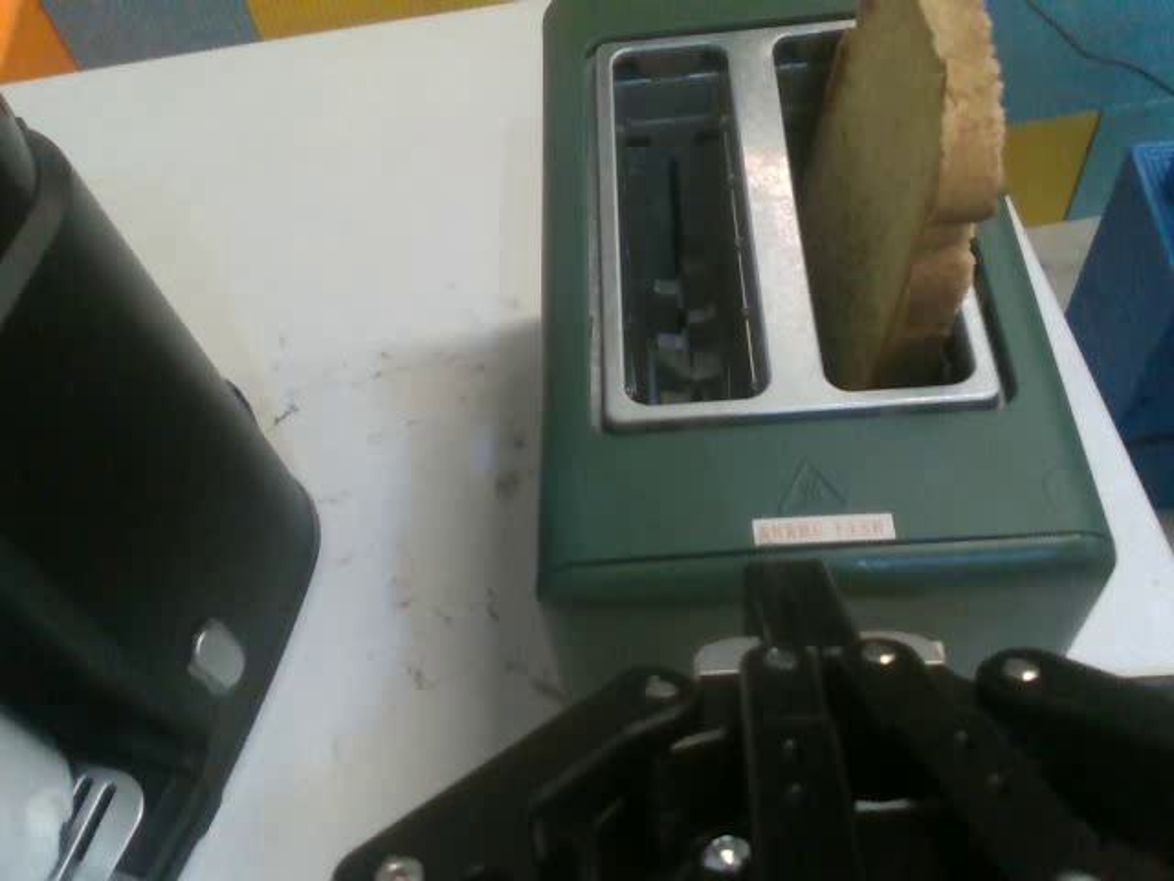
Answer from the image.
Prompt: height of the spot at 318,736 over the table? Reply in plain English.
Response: Its height is 0.0 centimeters.

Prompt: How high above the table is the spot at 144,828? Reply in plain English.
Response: It's 2.0 centimeters up.

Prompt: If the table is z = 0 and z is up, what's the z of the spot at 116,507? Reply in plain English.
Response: It's 11.6 centimeters up.

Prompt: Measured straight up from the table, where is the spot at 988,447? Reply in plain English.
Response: Its height is 15.7 centimeters.

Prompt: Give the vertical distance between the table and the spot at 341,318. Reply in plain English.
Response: Its height is 0.0 centimeters.

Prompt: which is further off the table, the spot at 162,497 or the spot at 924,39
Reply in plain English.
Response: It's the spot at 924,39.

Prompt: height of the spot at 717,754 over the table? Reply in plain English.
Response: It's 23.7 centimeters up.

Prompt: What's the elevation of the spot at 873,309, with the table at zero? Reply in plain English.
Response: It's 13.9 centimeters up.

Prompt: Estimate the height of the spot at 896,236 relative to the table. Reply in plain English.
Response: It's 16.2 centimeters up.

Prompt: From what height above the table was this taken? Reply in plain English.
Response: The camera is at 37.4 centimeters.

